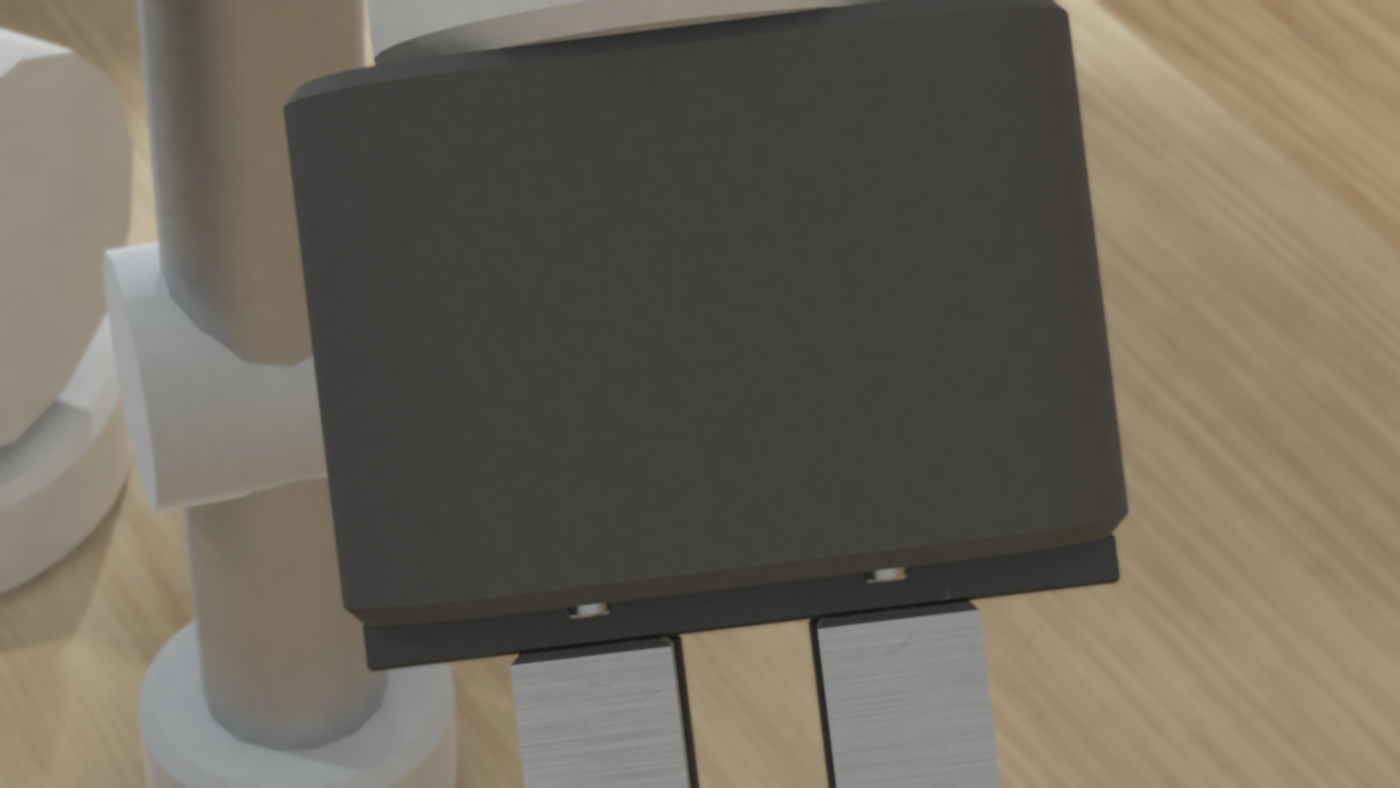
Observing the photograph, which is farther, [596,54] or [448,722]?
[448,722]

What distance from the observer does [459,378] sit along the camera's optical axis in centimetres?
35.2

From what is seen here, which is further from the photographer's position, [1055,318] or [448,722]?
[448,722]

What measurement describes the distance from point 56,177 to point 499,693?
6.81 inches

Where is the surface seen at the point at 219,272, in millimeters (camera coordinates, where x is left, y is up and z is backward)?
(99, 25, -649)

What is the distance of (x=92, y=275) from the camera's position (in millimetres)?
831

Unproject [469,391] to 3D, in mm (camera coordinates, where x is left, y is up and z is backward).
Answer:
(26, 0, -352)

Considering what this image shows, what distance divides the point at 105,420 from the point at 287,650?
14.3 cm

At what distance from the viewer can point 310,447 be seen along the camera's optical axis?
67.7 cm

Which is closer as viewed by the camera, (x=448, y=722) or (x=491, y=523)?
(x=491, y=523)

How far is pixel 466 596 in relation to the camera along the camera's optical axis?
1.157 ft

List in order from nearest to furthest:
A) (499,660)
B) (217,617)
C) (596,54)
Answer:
1. (596,54)
2. (217,617)
3. (499,660)

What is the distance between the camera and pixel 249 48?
60.7 centimetres

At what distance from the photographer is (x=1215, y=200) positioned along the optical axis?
3.225 feet

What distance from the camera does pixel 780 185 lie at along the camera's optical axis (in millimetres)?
351

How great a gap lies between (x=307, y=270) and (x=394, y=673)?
0.408 m

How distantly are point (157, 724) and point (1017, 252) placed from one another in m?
0.438

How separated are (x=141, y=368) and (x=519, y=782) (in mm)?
176

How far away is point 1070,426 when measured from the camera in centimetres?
35.6

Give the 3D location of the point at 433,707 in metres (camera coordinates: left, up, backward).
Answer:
(0.064, -0.075, -0.755)

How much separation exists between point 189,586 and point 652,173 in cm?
50.7

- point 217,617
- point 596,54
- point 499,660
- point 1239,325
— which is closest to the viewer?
point 596,54

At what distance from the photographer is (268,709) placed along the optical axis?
2.407 feet
